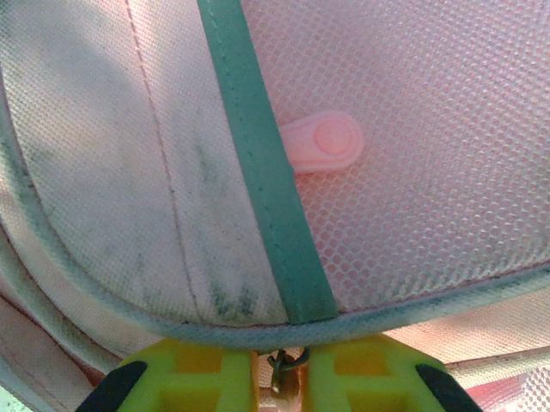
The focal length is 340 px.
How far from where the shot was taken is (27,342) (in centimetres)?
10.0

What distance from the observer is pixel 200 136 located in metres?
0.077

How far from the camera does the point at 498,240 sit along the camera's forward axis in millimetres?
75

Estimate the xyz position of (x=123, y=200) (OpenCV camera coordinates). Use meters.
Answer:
(-0.036, -0.001, 0.079)

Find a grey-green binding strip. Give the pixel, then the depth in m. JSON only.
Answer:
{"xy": [258, 172], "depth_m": 0.073}

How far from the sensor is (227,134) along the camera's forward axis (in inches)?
2.96

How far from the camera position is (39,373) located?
10.3 cm

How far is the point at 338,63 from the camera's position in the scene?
8.6cm

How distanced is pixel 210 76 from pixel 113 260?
0.160ft

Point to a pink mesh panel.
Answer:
(430, 172)

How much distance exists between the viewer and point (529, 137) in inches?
3.17

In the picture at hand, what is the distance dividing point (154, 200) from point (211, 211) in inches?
0.57

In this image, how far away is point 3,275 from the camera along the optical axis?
90mm

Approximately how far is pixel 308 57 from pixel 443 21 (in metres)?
0.036

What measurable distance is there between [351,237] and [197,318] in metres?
0.039

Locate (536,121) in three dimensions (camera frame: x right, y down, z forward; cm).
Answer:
(6.4, -2.1, 8.1)
